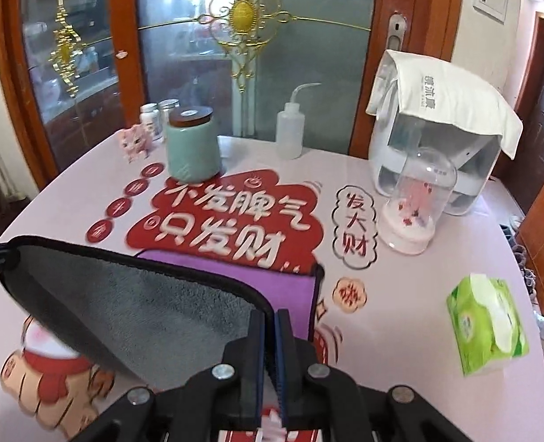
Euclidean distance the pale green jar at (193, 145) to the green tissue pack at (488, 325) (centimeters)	55.6
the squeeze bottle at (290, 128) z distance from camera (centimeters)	58.7
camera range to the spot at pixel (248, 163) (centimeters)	61.1
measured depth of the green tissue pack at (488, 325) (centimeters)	25.1
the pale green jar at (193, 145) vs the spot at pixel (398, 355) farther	pale green jar at (193, 145)
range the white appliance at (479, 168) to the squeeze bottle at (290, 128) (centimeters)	41.7
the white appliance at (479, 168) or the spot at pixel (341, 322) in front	spot at pixel (341, 322)
